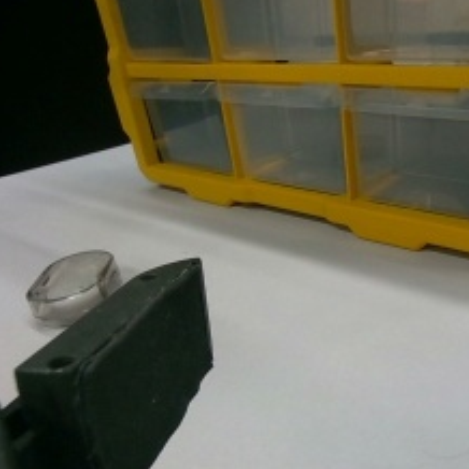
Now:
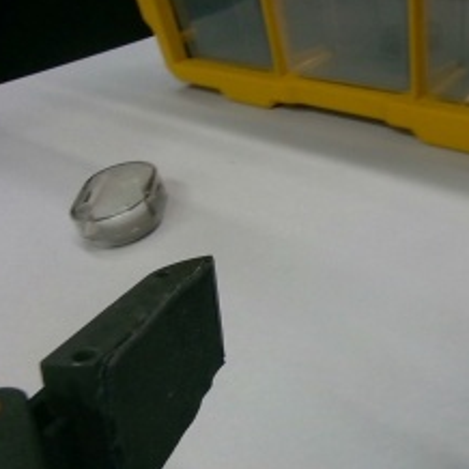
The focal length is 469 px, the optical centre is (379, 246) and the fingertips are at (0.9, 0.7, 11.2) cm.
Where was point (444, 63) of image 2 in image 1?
[379, 170]
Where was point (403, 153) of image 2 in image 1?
[340, 246]
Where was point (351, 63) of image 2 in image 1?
[302, 169]
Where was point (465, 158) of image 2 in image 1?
[393, 250]
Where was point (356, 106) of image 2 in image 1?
[301, 205]
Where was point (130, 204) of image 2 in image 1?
[84, 287]
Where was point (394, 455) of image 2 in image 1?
out of view
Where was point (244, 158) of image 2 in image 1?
[197, 249]
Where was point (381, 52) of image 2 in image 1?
[331, 161]
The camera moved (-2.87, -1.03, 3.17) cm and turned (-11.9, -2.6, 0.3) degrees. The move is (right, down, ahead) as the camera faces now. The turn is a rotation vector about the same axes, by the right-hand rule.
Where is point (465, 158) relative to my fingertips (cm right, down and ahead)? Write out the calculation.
In image 1: (393, 250)
Lens distortion: small
Corrected for the turn = (393, 250) rotated by (11.9, 2.6, -0.3) degrees = (415, 151)
Disparity in x = 415 - 465 = -50 px
Pixels from centre = 415 - 379 = 36 px
Depth = (focal length * move right - pixels from centre * move ahead) / disparity = (469 * (-2.87) - 36 * 3.17) / (-50) = (-1346.03 - 114.12) / (-50) = -1460.15 / (-50) = 29.2 cm
Right of the camera = (x - centre x) * depth / focal length = (465 - 379) * 29.2 / 469 = 5.4 cm
Down from the camera = (y - centre y) * depth / focal length = (158 - 246) * 29.2 / 469 = -5.5 cm
From the fingertips = (right, down, depth) - fingertips = (5.4, -5.5, 29.2) - (0.9, 0.7, 11.2) = (4.5, -6.2, 18.0) cm
Is that point where the fingertips would close? no
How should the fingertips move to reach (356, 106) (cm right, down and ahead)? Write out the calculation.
In image 1: (301, 205)
Lens distortion: small
Corrected for the turn = (301, 205) rotated by (11.9, 2.6, -0.3) degrees = (320, 105)
Disparity in x = 320 - 356 = -36 px
Pixels from centre = 320 - 379 = -59 px
Depth = (focal length * move right - pixels from centre * move ahead) / disparity = (469 * (-2.87) - (-59) * 3.17) / (-36) = (-1346.03 - (-187.03)) / (-36) = -1159 / (-36) = 32.2 cm
Right of the camera = (x - centre x) * depth / focal length = (356 - 379) * 32.2 / 469 = -1.6 cm
Down from the camera = (y - centre y) * depth / focal length = (106 - 246) * 32.2 / 469 = -9.6 cm
From the fingertips = (right, down, depth) - fingertips = (-1.6, -9.6, 32.2) - (0.9, 0.7, 11.2) = (-2.5, -10.3, 21.0) cm
Is that point where the fingertips would close? no
